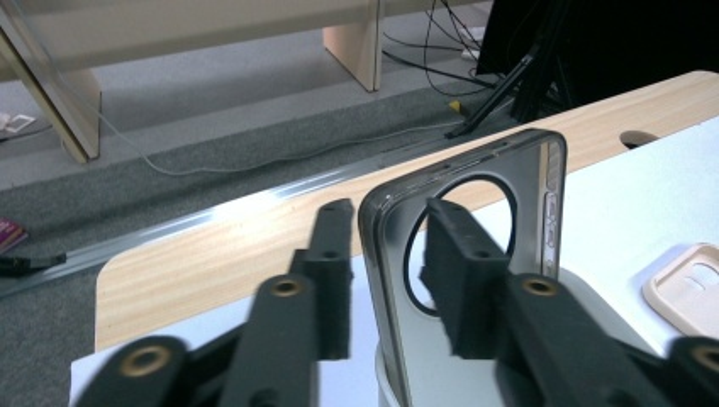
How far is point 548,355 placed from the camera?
52 mm

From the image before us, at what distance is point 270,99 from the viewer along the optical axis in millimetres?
1697

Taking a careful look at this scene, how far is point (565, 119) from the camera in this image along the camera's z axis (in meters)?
0.443

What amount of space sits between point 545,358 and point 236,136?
157.2 cm

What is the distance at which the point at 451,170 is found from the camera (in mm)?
89

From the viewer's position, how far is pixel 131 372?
5.4 centimetres

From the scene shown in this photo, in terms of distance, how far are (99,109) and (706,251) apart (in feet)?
6.577

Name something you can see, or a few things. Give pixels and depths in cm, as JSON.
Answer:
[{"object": "grey phone case", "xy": [528, 183], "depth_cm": 12.6}]

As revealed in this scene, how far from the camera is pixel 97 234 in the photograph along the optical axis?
1.159 metres

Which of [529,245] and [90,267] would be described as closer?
[529,245]

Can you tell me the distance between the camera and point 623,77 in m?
1.161

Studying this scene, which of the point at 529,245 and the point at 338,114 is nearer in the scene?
the point at 529,245

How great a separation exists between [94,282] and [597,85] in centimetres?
170.9

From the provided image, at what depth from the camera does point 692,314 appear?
245 mm

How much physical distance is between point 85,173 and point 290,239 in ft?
4.638

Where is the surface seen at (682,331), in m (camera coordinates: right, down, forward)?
(0.209, 0.082, 0.236)

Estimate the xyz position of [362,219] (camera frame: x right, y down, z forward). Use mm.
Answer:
(1, 4, 91)

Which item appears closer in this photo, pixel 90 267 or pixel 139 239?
pixel 90 267
